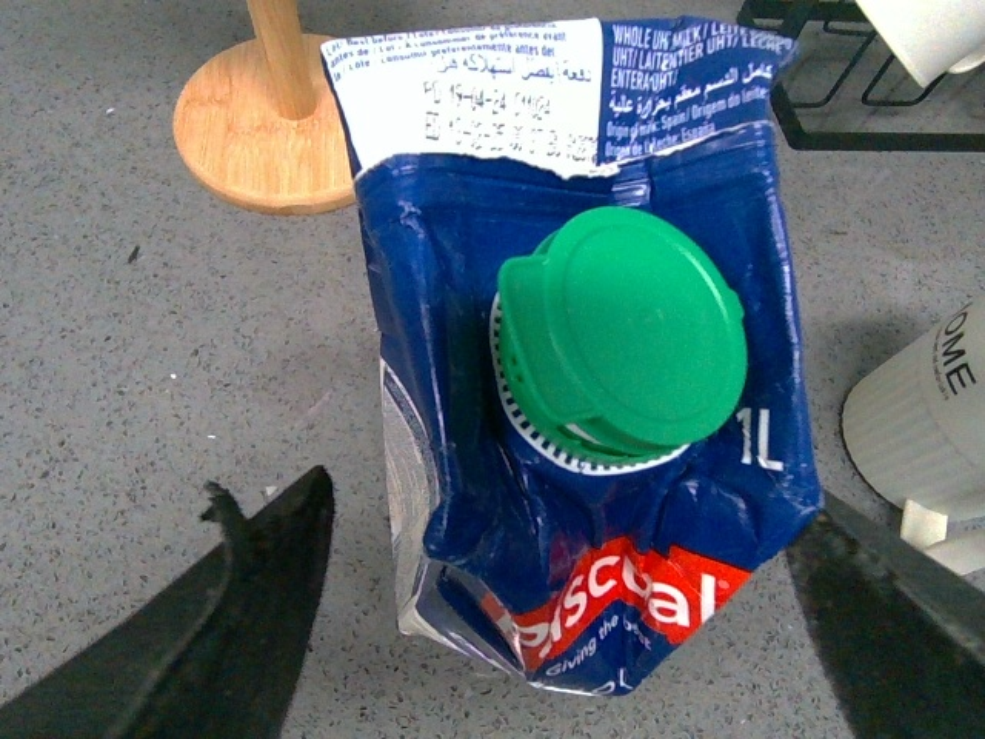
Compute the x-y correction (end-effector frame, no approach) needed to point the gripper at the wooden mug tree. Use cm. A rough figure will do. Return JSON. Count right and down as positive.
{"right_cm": -13, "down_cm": -2}
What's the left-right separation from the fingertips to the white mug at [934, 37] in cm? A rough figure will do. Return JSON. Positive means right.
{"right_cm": 21}
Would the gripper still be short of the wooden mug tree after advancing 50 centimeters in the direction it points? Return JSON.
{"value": false}
